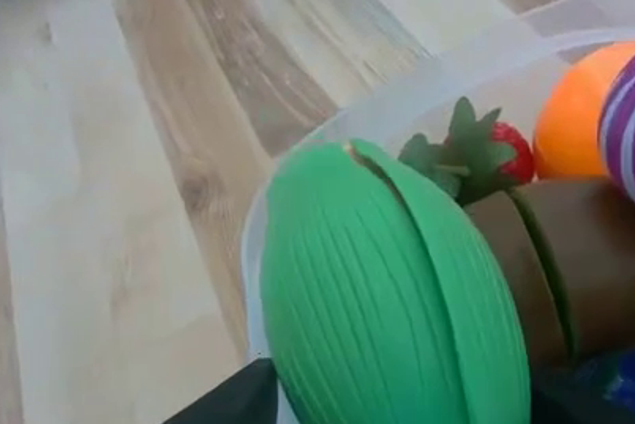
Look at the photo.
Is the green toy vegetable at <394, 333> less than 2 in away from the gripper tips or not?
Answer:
yes
